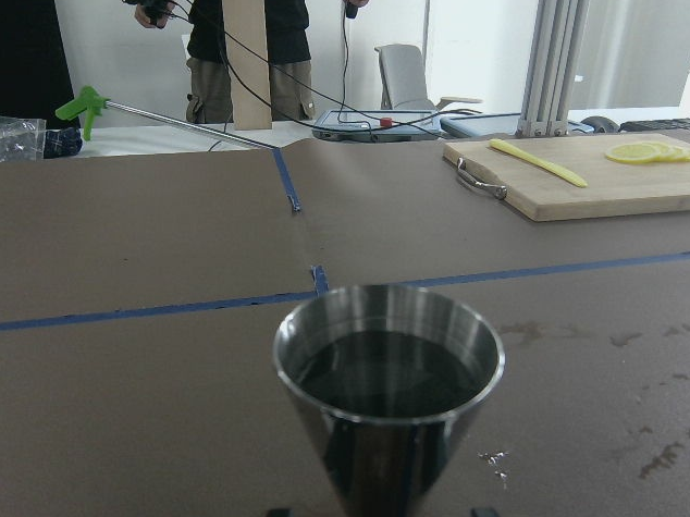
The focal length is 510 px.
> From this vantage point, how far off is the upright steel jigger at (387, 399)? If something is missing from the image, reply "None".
About 5.4 in.
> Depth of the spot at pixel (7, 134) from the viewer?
About 34.7 in.
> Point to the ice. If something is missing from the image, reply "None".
None
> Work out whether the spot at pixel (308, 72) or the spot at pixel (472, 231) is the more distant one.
The spot at pixel (308, 72).
